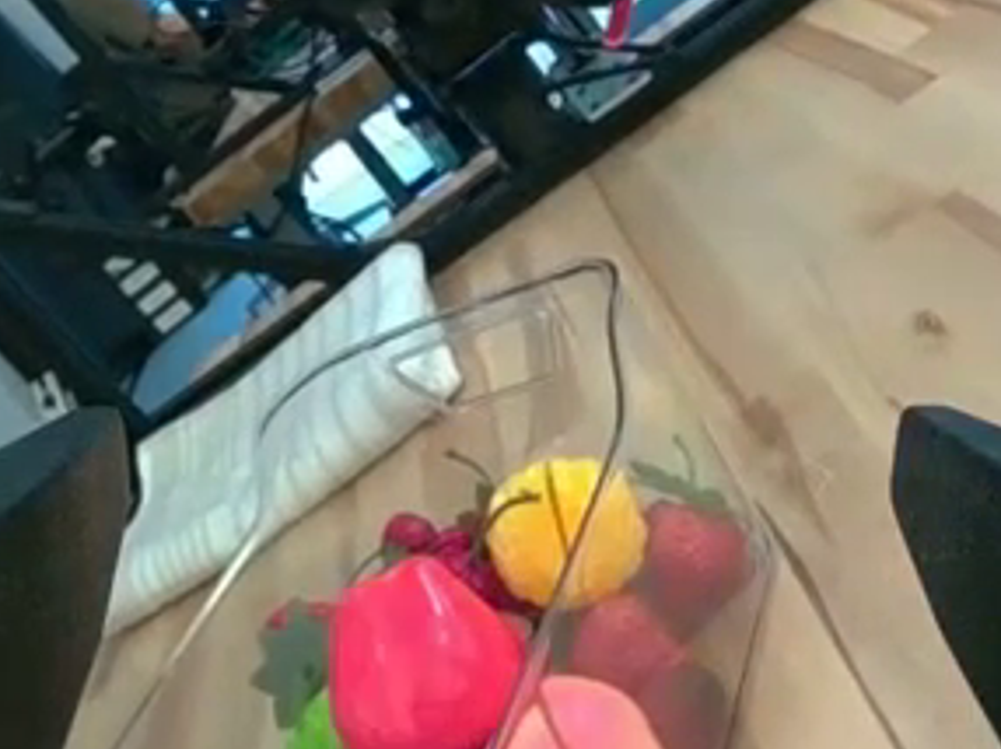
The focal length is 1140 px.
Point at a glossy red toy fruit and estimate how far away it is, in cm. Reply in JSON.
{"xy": [428, 652], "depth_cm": 30.7}
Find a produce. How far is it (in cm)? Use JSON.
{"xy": [530, 544], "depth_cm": 34.0}
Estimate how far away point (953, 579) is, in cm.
9.8
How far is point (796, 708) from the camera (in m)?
0.308
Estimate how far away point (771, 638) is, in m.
0.334
